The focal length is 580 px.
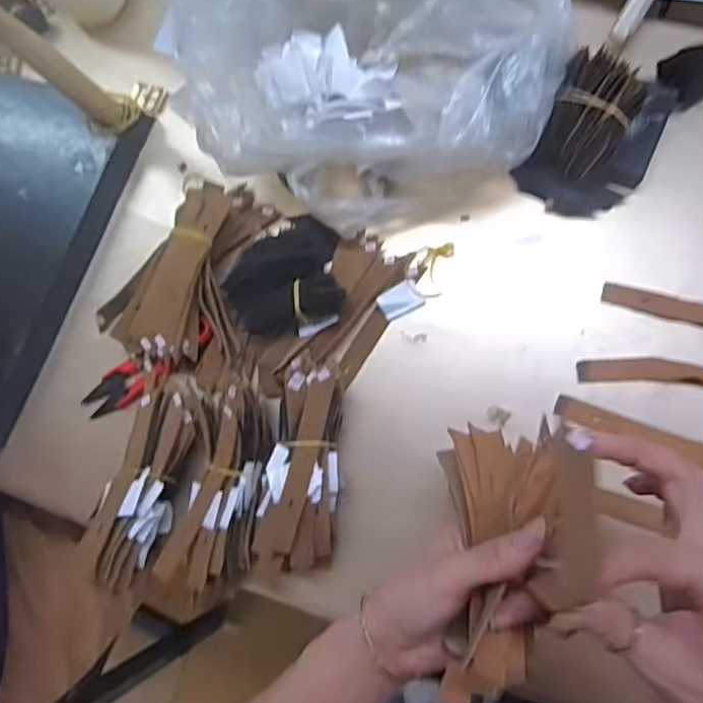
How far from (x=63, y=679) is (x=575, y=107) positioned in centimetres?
68.1

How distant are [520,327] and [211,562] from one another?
0.271 m

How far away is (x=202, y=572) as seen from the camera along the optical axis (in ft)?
1.359

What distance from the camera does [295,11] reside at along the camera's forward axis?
0.446m

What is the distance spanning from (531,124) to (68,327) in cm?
39.5

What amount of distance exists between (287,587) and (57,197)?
356 mm

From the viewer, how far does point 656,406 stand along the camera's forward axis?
39.6 cm

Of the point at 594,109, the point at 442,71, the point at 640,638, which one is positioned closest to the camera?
the point at 640,638

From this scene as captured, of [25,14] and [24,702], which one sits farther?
[24,702]

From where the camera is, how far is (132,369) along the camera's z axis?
488mm

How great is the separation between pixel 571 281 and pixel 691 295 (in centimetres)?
8.8

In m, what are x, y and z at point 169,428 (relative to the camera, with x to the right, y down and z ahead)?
(-0.126, 0.052, 0.443)

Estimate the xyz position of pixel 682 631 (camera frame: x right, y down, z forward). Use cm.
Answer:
(14.8, 12.4, 25.7)

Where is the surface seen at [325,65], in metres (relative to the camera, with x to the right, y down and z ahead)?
(-0.019, -0.225, 0.444)

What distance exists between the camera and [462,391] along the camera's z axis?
0.434 meters

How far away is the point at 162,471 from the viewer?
0.442 meters

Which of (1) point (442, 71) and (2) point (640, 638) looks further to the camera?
(1) point (442, 71)

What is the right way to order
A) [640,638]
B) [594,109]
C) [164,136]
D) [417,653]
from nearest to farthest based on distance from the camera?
[640,638]
[417,653]
[594,109]
[164,136]

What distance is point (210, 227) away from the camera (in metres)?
0.452

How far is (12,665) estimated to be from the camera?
0.585m

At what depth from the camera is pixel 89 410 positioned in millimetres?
494

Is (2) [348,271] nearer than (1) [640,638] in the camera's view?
No

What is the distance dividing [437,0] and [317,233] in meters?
0.195
